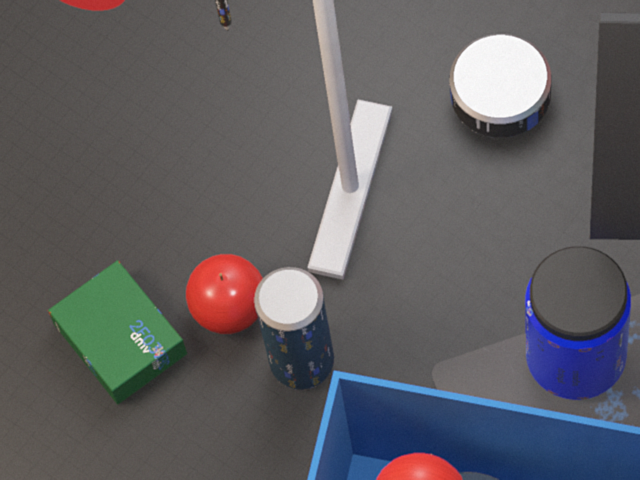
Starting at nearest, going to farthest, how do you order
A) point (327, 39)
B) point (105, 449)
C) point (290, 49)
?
point (327, 39), point (105, 449), point (290, 49)

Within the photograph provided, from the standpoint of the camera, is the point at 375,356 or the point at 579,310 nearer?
the point at 579,310

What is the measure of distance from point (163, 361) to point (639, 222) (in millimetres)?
403

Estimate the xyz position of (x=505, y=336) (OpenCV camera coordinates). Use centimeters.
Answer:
(15.1, 7.8, 216.0)

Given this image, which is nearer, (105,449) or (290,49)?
(105,449)

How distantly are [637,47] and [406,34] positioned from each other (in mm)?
506

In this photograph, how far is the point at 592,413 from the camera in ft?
6.969

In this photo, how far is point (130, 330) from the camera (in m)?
2.152

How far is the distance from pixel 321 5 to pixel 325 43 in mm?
58

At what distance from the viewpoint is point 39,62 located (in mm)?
2297

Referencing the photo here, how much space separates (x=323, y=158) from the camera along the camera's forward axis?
223.9cm

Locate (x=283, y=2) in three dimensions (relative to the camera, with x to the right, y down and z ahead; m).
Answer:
(-0.032, -0.206, 2.304)

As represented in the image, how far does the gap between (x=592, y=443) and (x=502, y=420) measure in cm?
6.9

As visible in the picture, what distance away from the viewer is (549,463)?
2.036m

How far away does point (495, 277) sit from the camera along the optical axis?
2.182m

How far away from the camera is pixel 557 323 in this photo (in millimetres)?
2013

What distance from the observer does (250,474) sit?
2.127 meters
